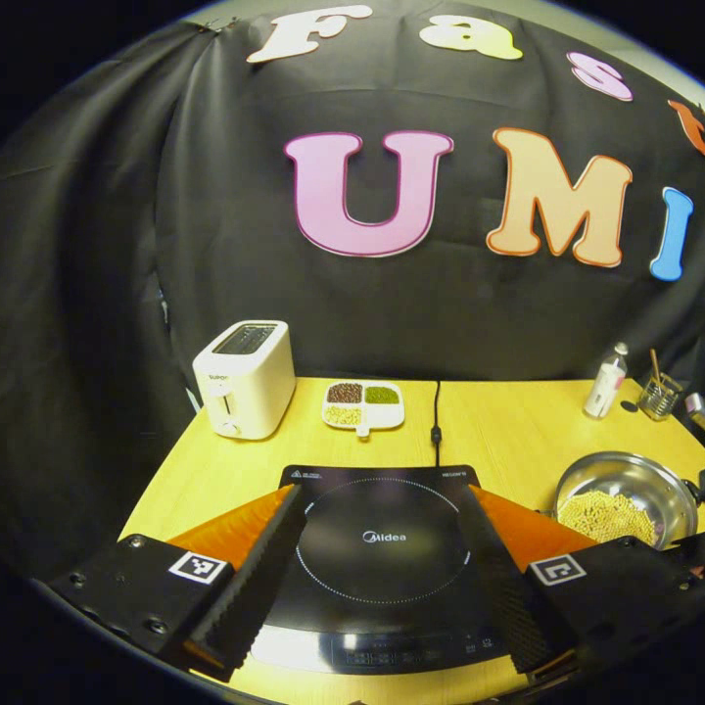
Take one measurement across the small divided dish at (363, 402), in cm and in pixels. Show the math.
Actual span ~ 15.7 cm
Opposite edges: (322, 409), (402, 409)
Span in pixels = 402 - 322 = 80 px
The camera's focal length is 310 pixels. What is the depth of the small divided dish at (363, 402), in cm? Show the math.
Depth = focal length * actual span / span in pixels = 310 * 15.7 / 80 = 60.8 cm
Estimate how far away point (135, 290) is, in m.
0.54
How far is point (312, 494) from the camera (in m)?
0.35
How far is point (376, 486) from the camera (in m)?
0.38
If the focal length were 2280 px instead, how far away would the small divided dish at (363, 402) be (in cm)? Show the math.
Depth = focal length * actual span / span in pixels = 2280 * 15.7 / 80 = 447.4 cm
